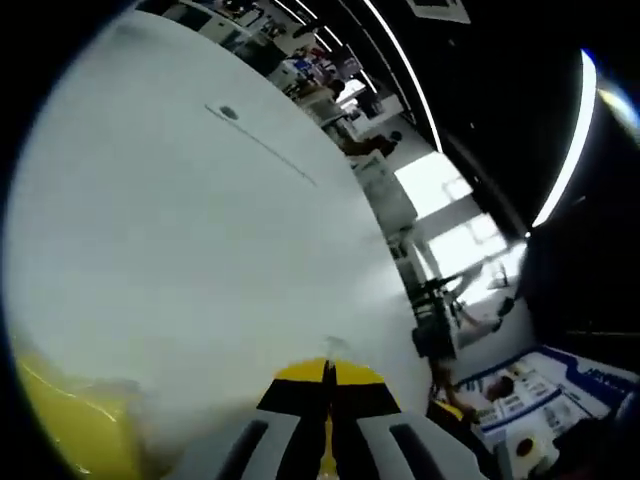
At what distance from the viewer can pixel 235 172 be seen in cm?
22.7

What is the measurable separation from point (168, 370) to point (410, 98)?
238.84 inches

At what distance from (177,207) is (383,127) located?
6.86 m

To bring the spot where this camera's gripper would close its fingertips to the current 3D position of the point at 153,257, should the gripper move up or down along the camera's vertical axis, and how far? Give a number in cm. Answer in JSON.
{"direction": "up", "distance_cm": 5.3}

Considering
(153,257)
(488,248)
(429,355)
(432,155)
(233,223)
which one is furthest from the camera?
(432,155)

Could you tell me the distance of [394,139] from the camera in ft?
9.65

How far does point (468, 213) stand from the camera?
13.253 feet

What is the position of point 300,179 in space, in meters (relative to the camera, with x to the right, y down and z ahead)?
(-0.059, -0.157, 0.383)

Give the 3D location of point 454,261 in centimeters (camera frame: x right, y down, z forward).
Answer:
(268.1, 0.3, 405.8)

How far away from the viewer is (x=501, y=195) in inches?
115.93

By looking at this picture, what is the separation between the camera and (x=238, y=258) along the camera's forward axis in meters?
0.18

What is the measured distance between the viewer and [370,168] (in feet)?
3.27

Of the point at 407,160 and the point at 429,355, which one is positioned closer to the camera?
the point at 429,355

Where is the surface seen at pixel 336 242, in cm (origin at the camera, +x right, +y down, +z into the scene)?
(1.0, -3.4, 38.8)

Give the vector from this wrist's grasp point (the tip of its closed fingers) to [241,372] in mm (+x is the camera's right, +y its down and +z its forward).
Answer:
(-64, 32, 8)

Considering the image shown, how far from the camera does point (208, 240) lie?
0.526 ft

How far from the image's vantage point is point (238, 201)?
0.699 ft

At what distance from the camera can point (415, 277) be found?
2.03 meters

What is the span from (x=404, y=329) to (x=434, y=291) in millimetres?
328

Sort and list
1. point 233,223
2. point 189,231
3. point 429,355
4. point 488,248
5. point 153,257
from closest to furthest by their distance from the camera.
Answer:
point 153,257 → point 189,231 → point 233,223 → point 429,355 → point 488,248

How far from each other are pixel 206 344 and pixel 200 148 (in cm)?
21.0

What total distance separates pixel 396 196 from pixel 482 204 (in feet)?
14.68

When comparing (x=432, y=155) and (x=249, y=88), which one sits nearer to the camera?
(x=249, y=88)

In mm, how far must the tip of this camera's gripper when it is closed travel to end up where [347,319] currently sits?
178

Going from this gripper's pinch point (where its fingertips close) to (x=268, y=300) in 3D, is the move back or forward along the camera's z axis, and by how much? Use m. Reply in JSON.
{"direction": "forward", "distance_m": 0.067}

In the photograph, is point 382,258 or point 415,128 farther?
point 415,128

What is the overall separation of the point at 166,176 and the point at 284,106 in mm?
618
